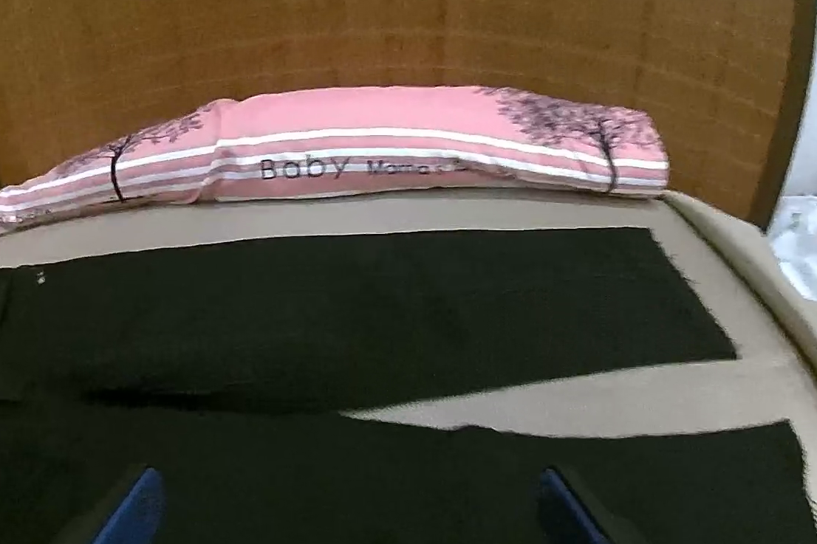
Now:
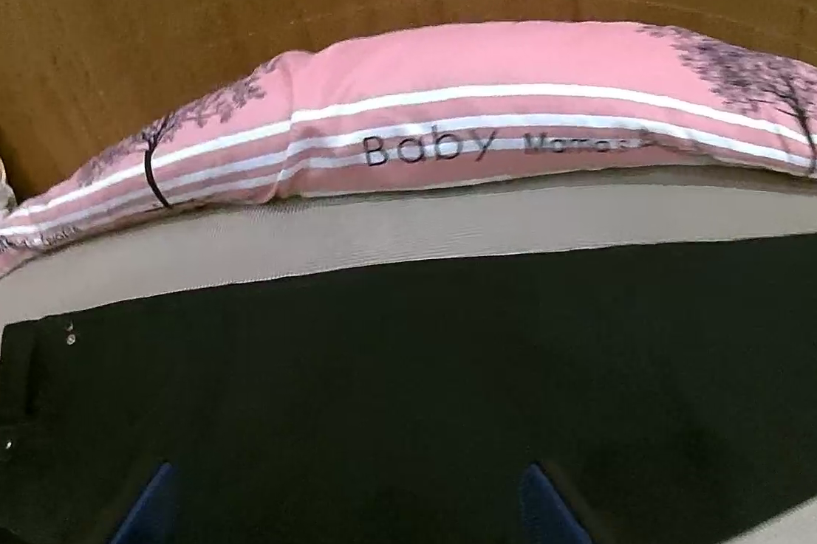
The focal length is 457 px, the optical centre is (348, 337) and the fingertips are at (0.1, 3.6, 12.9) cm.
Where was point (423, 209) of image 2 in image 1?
[295, 211]
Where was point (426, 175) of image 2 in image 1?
[299, 187]
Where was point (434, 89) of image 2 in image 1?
[312, 130]
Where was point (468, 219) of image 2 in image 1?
[323, 216]
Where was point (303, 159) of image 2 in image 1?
[220, 172]
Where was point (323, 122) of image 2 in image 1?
[236, 148]
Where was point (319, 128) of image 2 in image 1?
[233, 152]
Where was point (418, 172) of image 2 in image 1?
[294, 185]
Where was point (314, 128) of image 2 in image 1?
[230, 151]
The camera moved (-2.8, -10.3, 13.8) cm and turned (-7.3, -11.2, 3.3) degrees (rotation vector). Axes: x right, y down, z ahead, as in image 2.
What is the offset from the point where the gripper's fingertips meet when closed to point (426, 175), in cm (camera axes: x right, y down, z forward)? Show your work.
In image 1: (299, 187)
Lens distortion: small
Corrected for the turn = (299, 187) rotated by (7.3, 11.2, -3.3) degrees = (378, 121)
Shift in y = 121 − 175 = -54 px
Pixels from centre = 121 − 337 = -216 px
Depth = (focal length × move down − pixels from centre × move ahead) ÷ shift = (457 × (-10.3) − (-216) × 13.8) ÷ (-54) = (-4707.1 − (-2980.8)) ÷ (-54) = -1726.3 ÷ (-54) = 32.0 cm
Right of the camera ≈ 5.8 cm
Down from the camera ≈ -12.0 cm
From the fingertips = (right, down, depth) − fingertips = (5.8, -12.0, 32.0) − (0.1, 3.6, 12.9) = (5.7, -15.6, 19.1) cm
Between the fingers? no
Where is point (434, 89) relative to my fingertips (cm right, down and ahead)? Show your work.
In image 1: (312, 130)
Lens distortion: too large to triangulate
Depth ≈ 28.0 cm
Right of the camera ≈ 6.0 cm
Down from the camera ≈ -17.3 cm
From the fingertips = (right, down, depth) − fingertips = (6.0, -17.3, 28.0) − (0.1, 3.6, 12.9) = (5.9, -20.9, 15.1) cm
Between the fingers? no
